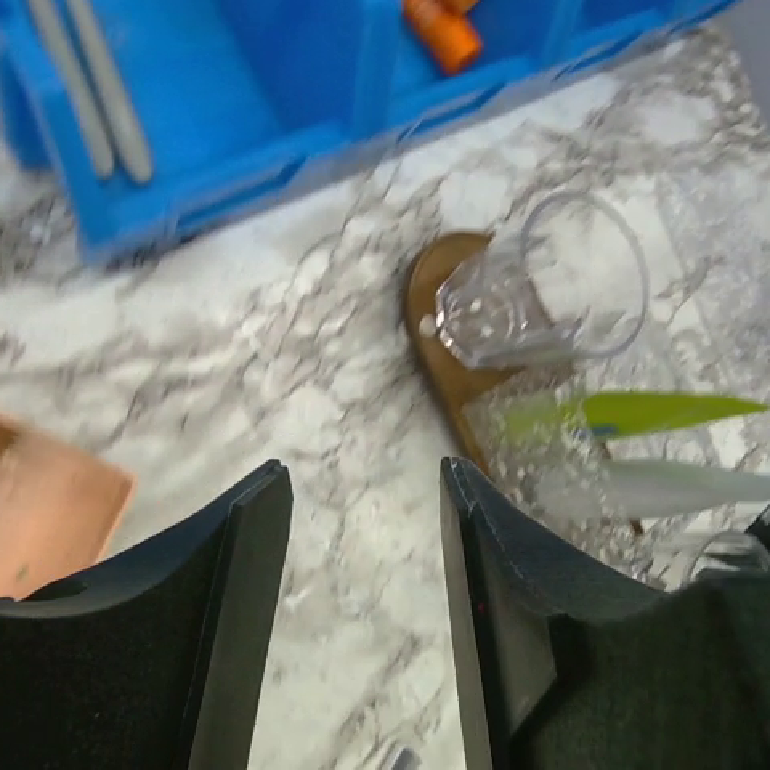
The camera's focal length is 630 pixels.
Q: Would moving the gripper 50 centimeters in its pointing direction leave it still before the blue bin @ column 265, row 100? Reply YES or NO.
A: NO
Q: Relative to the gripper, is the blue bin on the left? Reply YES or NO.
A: YES
